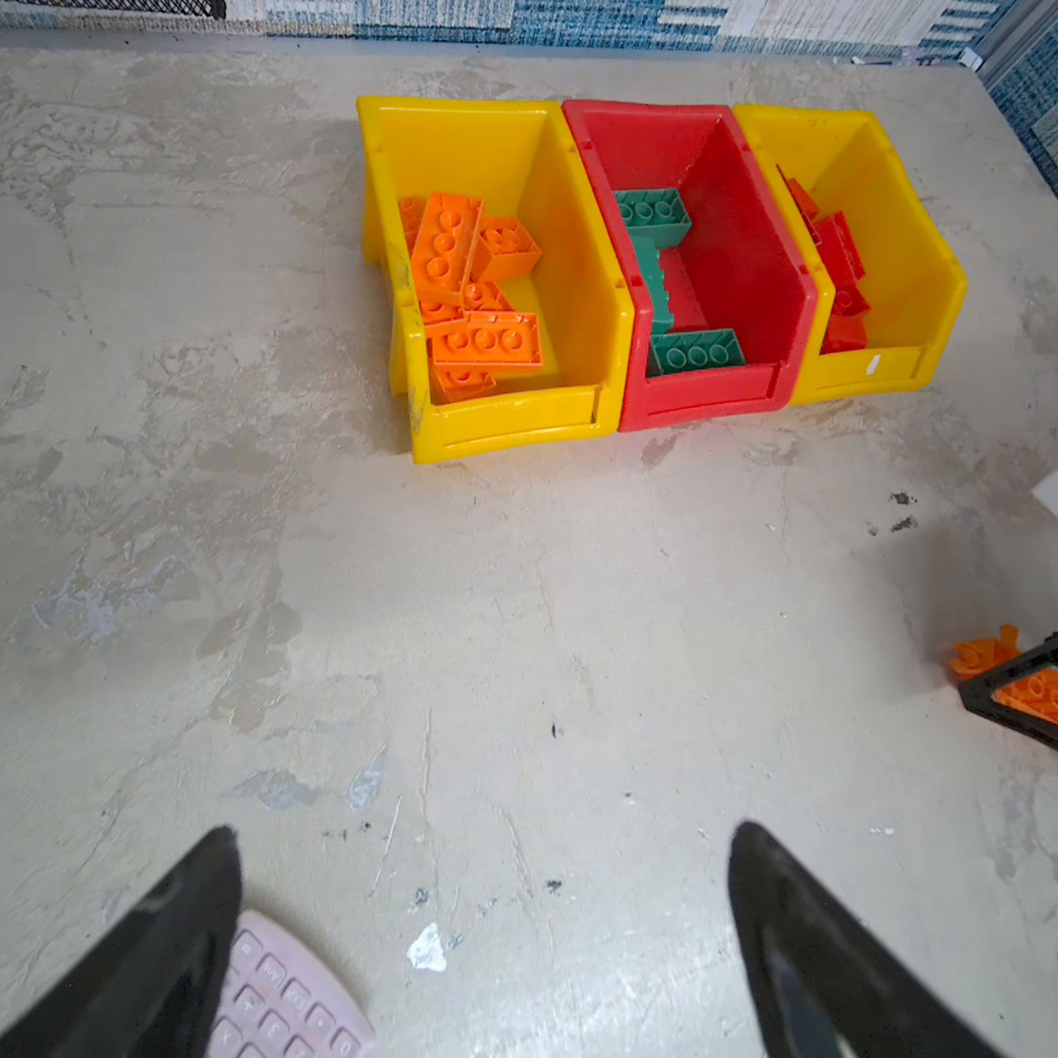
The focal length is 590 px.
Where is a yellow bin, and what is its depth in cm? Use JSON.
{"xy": [495, 152], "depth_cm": 35.4}
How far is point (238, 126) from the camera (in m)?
0.391
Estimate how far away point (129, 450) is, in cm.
30.7
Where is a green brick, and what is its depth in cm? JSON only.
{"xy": [654, 214], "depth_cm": 41.5}
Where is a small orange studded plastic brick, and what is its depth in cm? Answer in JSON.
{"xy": [449, 214], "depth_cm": 33.3}
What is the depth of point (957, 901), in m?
0.323
